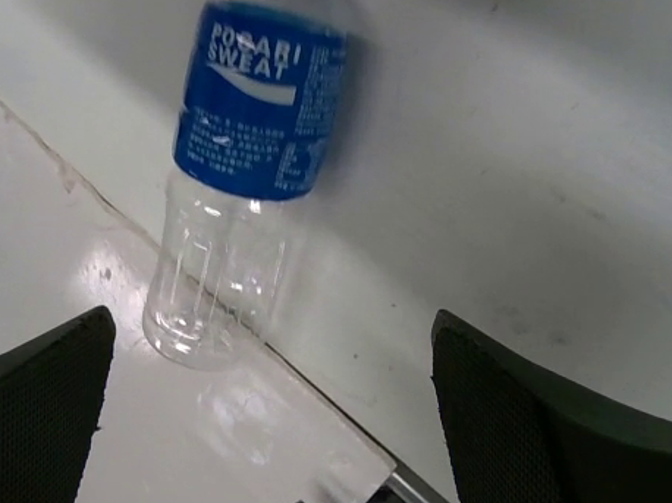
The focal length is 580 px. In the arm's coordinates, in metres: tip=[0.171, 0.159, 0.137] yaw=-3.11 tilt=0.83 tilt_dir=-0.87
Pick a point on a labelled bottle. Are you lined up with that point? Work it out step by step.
Labelled bottle: pixel (263, 90)
Where the gripper would land if lowered straight down: (443, 232)
Gap right in the image ≈ -0.053 m
Gap up in the image ≈ 0.059 m
Image right, in the arm's axes = (cos(yaw), sin(yaw)) = (cos(-3.11), sin(-3.11)) = (-1.000, -0.032)
Image up, in the arm's axes = (-sin(yaw), cos(yaw)) = (0.032, -1.000)
Move = gap right · image right + gap up · image up = -0.053 · (-1.000, -0.032) + 0.059 · (0.032, -1.000) = (0.055, -0.057) m
Target = tip + move = (0.171, 0.159) + (0.055, -0.057) = (0.226, 0.102) m
Distance to move = √(0.055² + (-0.057)²) = 0.079 m
Lined up (within 0.02 m)? 0.079 ≥ 0.02, so no
